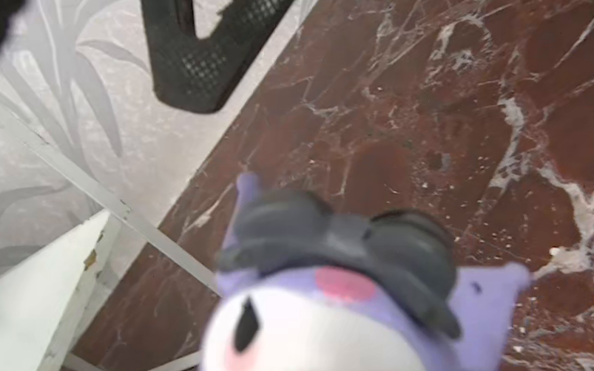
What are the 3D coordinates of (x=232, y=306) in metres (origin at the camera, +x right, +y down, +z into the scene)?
(-0.008, 0.014, 0.064)

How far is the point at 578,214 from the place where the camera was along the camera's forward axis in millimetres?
297

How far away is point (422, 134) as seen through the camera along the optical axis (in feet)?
1.420

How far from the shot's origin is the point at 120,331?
1.915 feet

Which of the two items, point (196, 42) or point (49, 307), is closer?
point (196, 42)

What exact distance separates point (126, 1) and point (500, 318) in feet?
2.344

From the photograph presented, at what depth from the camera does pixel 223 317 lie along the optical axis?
0.064m

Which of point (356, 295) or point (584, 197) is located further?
point (584, 197)

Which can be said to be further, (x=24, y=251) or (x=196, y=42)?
(x=24, y=251)

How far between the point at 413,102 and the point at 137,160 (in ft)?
1.365

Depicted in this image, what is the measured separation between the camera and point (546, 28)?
40.6 cm

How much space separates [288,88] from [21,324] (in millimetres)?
451

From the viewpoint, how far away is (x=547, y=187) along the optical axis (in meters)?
0.322

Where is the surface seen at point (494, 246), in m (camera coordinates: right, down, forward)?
(0.128, 0.036, 0.322)

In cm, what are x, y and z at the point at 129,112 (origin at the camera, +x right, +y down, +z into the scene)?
(-23.3, -9.7, 69.7)

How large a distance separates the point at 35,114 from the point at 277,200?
658 mm

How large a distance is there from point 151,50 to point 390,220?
67 mm

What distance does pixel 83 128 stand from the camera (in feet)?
2.188

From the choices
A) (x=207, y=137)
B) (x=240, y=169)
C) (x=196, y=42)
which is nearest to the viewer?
(x=196, y=42)

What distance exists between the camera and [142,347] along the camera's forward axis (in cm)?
52.9

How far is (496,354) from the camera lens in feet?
0.218

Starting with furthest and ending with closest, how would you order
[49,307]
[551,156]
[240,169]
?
[240,169] → [551,156] → [49,307]

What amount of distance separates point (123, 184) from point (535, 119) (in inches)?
21.28
